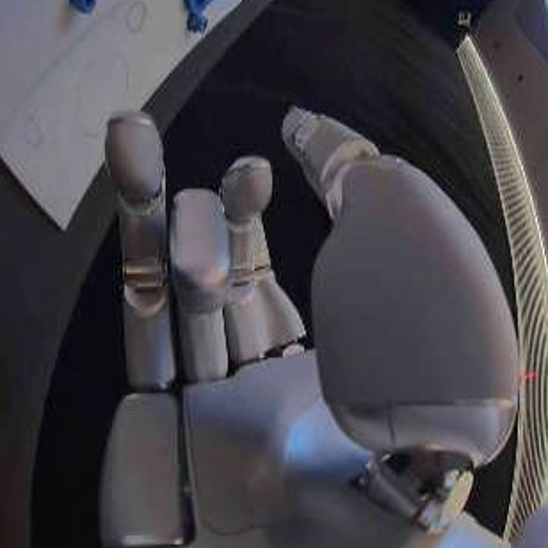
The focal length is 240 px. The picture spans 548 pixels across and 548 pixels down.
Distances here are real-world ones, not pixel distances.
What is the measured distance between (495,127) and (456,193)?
861 millimetres

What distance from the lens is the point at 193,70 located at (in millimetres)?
309

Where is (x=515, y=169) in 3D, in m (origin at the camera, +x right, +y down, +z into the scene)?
(1.612, -0.479, 1.014)

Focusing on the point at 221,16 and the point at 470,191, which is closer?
the point at 221,16

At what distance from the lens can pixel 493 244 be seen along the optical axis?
1046mm

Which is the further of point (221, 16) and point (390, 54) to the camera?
point (390, 54)

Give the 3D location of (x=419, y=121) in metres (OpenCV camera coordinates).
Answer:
(0.835, -0.681, 1.092)

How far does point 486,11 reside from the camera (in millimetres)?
1126

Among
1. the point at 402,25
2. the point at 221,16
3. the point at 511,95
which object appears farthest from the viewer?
the point at 402,25

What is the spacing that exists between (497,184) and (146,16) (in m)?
2.002

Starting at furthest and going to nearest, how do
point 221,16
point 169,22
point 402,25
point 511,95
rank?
1. point 402,25
2. point 511,95
3. point 221,16
4. point 169,22

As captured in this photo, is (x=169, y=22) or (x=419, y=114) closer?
(x=169, y=22)

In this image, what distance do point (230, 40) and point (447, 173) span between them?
1267 millimetres

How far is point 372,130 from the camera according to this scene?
993 millimetres

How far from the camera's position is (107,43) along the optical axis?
13.1 centimetres

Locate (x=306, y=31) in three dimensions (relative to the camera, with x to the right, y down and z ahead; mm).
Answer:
(161, -1093, 1052)

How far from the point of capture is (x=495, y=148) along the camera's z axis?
3.854 ft

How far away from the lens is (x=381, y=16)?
4.237ft

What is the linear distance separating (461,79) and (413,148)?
1.333 meters

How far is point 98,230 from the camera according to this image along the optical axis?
255 mm

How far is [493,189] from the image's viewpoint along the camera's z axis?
115.3 centimetres

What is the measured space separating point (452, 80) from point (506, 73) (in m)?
0.491

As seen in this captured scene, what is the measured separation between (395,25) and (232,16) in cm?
188.2
